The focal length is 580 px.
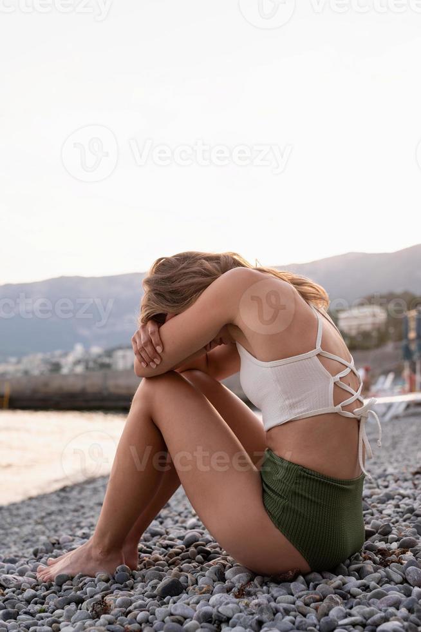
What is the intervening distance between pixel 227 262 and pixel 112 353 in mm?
32120

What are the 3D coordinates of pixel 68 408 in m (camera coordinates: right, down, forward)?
(-7.18, 4.67, 29.30)

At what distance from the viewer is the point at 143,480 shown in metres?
1.94

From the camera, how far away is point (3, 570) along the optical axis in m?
2.44

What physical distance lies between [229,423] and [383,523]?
2.52 feet

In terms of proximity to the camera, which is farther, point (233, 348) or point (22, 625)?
point (233, 348)

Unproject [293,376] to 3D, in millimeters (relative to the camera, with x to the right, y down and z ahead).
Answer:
(244, 178, 1710)

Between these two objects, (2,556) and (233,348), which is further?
(2,556)

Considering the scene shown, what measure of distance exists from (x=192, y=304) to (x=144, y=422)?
416 millimetres

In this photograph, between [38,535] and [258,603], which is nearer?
[258,603]

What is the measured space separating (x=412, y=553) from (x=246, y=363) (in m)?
0.85

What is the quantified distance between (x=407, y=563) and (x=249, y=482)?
56 centimetres

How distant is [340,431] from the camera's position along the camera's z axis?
5.67ft

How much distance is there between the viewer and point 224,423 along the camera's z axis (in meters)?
1.84

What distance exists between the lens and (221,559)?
204cm

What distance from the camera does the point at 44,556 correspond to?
269 cm

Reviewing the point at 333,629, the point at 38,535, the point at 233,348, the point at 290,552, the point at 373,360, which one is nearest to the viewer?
the point at 333,629

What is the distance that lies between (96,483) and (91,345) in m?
30.9

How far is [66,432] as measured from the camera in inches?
610

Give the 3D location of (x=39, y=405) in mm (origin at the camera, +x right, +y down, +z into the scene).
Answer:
(-9006, 4732, 30516)

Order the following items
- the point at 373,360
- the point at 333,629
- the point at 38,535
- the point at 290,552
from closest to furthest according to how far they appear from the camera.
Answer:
the point at 333,629 < the point at 290,552 < the point at 38,535 < the point at 373,360

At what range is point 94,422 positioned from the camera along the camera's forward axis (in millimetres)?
19203

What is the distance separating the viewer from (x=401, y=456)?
5402 mm
